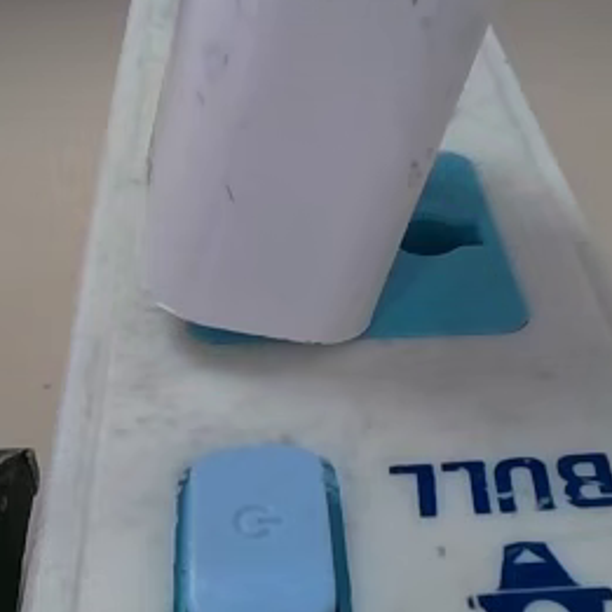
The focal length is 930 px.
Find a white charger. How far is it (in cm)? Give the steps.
Location: (343, 66)
Edge pixels: (177, 36), (460, 92)
Size in the image = sqrt((460 - 177)**2 + (92 - 36)**2) = 288 px
Actual size ~ 2.2 cm
Depth = focal length * actual size / size in the image = 930 * 2.2 / 288 = 7.1 cm
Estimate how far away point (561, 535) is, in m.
0.072
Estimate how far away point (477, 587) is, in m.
0.069
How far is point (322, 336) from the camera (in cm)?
8.2
